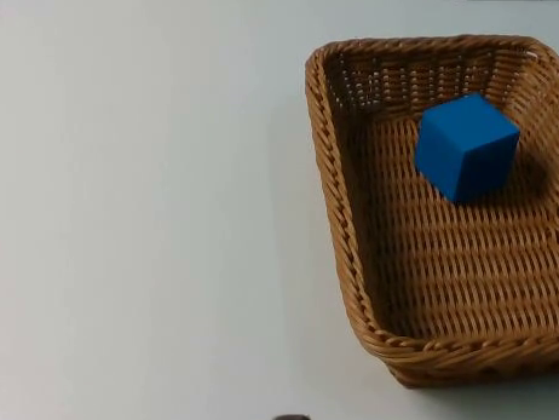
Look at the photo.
Query: Measured lengthwise in real life, which is shorter, the blue cube at [466, 147] or the basket at [345, 208]?
Result: blue cube
Query: Which way across the photo must the basket at [345, 208] be dragged so that it reaches the blue cube at [466, 147]? Answer right or left.
Result: right
